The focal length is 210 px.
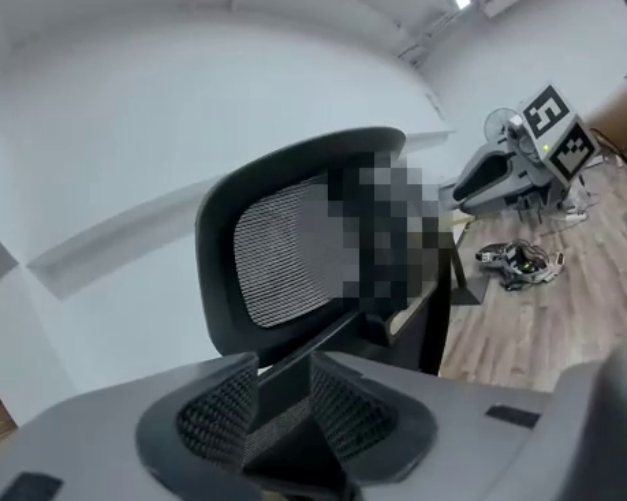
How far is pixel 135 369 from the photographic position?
610 mm

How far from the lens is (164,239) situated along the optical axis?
78.1 cm

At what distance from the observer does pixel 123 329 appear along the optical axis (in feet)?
2.02

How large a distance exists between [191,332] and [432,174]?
2.75 meters

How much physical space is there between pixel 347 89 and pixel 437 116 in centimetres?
241.0

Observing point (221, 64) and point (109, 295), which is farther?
point (221, 64)

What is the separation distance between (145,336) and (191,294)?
0.922 feet

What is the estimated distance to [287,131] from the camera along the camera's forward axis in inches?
42.85

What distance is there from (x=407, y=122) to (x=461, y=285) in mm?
1836

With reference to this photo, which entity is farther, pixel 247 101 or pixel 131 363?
pixel 247 101

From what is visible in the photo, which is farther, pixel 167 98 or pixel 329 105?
pixel 329 105

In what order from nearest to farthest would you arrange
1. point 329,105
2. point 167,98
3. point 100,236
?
point 100,236
point 167,98
point 329,105

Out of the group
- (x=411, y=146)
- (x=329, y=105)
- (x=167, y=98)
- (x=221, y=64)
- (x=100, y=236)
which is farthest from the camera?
(x=411, y=146)

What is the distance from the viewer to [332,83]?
1457mm

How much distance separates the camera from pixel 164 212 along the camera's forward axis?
2.598 feet

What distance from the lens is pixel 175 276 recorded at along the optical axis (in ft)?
2.58

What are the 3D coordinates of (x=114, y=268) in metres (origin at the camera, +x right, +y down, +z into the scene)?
(-0.838, 0.079, 0.633)

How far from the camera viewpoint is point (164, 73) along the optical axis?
2.337 ft

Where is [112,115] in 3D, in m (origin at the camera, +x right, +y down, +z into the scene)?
(-0.877, -0.624, 0.560)

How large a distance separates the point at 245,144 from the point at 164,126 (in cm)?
39.8

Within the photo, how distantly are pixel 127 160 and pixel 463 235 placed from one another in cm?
339.0

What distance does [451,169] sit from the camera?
273.1 centimetres

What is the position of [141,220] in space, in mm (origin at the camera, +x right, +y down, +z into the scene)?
(-753, -135, 716)
